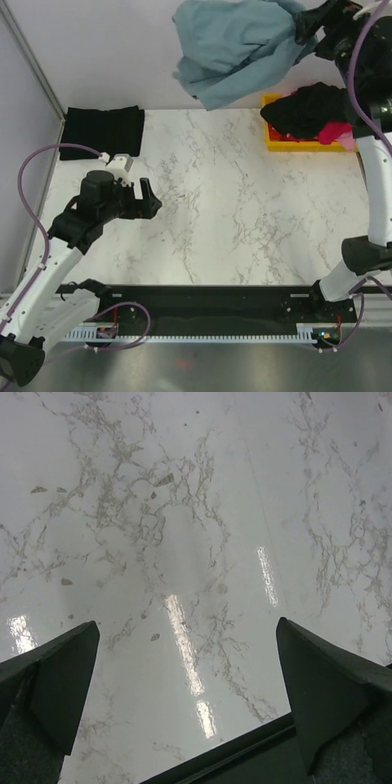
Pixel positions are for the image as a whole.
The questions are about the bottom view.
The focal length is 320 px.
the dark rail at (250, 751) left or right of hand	Right
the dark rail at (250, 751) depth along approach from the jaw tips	0.9 centimeters
